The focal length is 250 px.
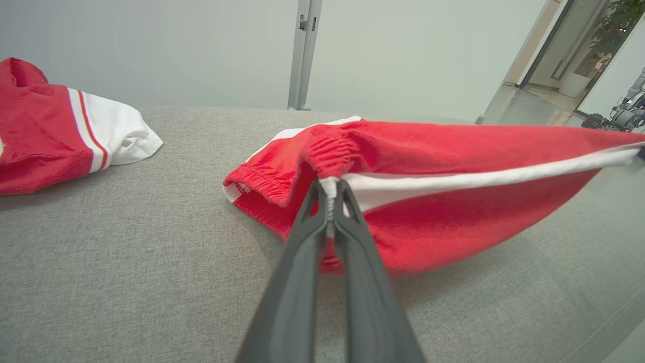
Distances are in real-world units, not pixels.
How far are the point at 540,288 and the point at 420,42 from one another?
2.651 feet

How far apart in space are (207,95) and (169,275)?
1.966 feet

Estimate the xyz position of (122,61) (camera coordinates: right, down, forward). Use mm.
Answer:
(-457, -259, 543)

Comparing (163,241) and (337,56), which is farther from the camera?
(337,56)

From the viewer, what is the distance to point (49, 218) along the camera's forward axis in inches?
7.14

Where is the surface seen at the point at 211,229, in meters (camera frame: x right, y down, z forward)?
(-0.093, 0.046, 0.205)

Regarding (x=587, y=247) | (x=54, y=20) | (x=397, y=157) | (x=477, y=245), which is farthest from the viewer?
(x=54, y=20)

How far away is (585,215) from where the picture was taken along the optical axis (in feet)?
1.185

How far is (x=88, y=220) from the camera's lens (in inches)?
7.36

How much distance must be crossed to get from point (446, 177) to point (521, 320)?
0.200 meters

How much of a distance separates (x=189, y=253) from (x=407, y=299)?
176 mm

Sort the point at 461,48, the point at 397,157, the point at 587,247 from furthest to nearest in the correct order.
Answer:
the point at 461,48 > the point at 587,247 > the point at 397,157

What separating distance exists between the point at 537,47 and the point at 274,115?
15.453 ft

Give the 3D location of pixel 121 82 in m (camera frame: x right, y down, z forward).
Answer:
(-0.477, -0.217, 0.567)

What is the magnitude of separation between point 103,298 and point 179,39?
1.975 feet

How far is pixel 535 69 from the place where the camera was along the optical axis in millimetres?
3476

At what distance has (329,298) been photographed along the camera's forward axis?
7.23 inches

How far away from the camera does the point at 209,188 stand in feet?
0.788

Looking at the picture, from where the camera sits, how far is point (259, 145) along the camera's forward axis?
1.043ft

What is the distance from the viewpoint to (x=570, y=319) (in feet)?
0.732

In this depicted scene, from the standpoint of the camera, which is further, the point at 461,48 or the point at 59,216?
the point at 461,48

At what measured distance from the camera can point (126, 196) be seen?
0.212m

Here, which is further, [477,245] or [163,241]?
[163,241]
